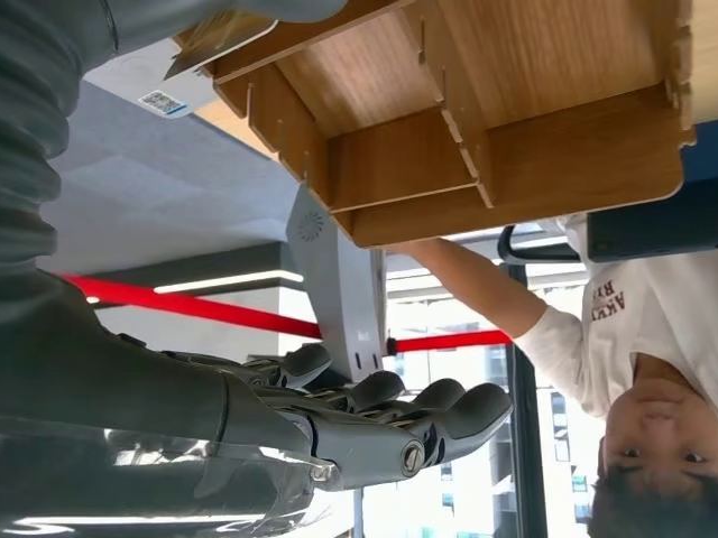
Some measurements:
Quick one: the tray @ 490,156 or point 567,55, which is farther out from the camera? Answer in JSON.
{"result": "tray @ 490,156"}
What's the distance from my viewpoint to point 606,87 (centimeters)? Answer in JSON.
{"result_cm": 26.1}
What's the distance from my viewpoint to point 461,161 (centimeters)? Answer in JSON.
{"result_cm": 27.4}
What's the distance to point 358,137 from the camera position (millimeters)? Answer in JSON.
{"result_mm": 315}
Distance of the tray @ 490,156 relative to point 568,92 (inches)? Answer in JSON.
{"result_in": 2.1}
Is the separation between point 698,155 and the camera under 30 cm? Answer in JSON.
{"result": false}
